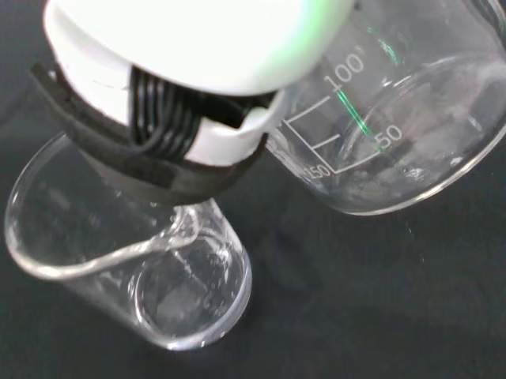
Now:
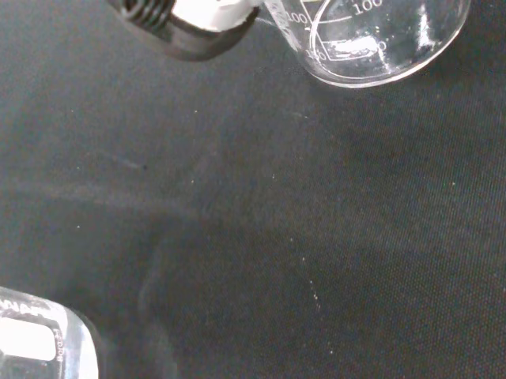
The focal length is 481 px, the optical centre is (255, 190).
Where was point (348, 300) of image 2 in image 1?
[432, 230]
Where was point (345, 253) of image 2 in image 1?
[428, 205]
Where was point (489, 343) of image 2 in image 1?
out of view
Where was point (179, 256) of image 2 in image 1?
[304, 203]
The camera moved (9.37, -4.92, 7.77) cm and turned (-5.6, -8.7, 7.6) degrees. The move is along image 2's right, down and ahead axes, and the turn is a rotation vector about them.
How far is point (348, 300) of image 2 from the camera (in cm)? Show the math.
Same point in image 1: (432, 230)
Lens distortion: small
Corrected for the turn = (432, 230) rotated by (5.6, 8.7, -7.6) degrees = (521, 154)
Parallax in x = 521 − 348 = 173 px
Pixels from centre = 521 − 255 = 266 px
Depth = (focal length × move right − pixels from centre × move ahead) ÷ parallax = (481 × 9.37 − 266 × 7.77) ÷ 173 = (4506.97 − 2066.82) ÷ 173 = 2440.15 ÷ 173 = 14.1 cm
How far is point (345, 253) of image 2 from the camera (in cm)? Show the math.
Same point in image 1: (428, 205)
Lens distortion: small
Corrected for the turn = (428, 205) rotated by (5.6, 8.7, -7.6) degrees = (514, 128)
Parallax in x = 514 − 345 = 169 px
Pixels from centre = 514 − 255 = 259 px
Depth = (focal length × move right − pixels from centre × move ahead) ÷ parallax = (481 × 9.37 − 259 × 7.77) ÷ 169 = (4506.97 − 2012.43) ÷ 169 = 2494.54 ÷ 169 = 14.8 cm
